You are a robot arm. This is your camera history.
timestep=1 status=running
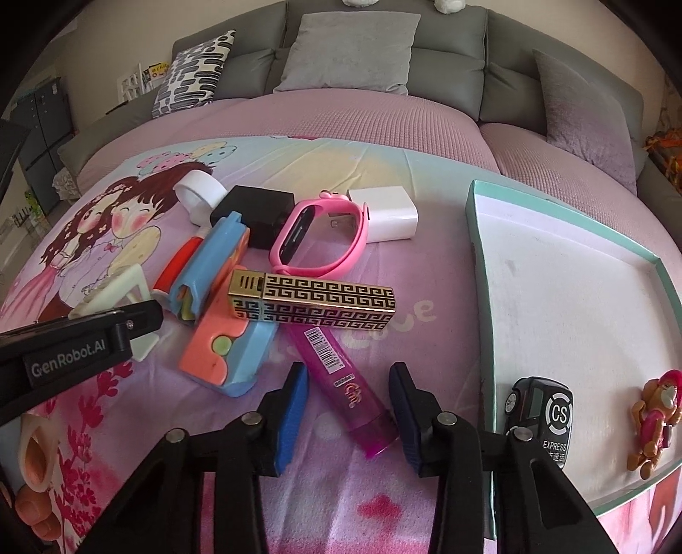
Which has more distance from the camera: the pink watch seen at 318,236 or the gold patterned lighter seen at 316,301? The pink watch is more distant.
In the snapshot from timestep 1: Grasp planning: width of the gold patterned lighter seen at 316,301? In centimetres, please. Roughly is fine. Close to 2 centimeters.
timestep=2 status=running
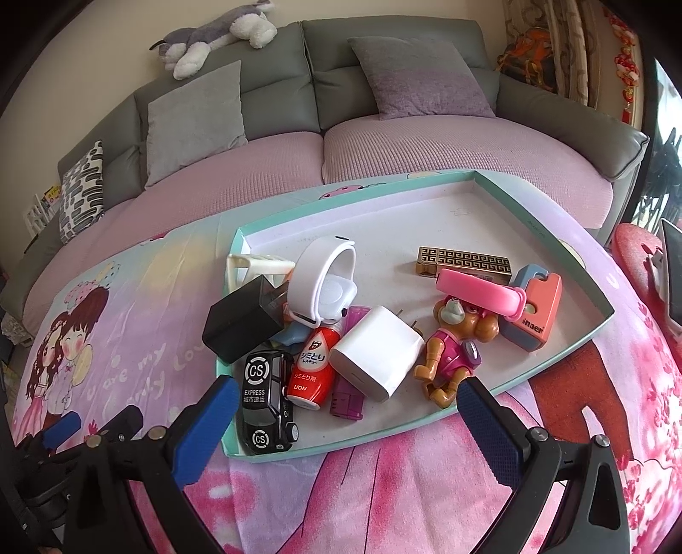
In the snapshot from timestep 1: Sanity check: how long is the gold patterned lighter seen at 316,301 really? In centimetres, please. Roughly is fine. Maybe 8 centimeters.
